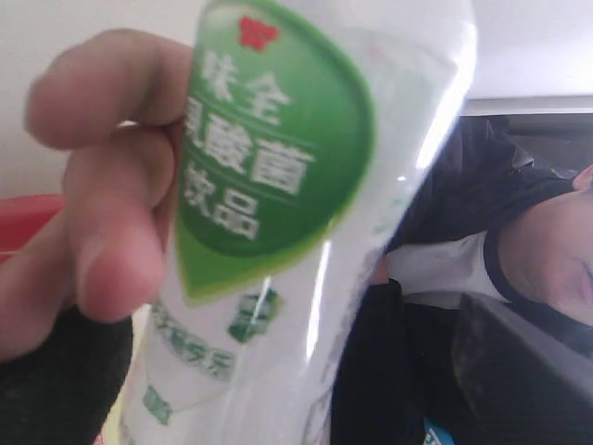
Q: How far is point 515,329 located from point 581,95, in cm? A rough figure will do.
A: 105
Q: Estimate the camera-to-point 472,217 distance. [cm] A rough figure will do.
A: 55
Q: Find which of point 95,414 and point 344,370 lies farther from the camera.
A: point 344,370
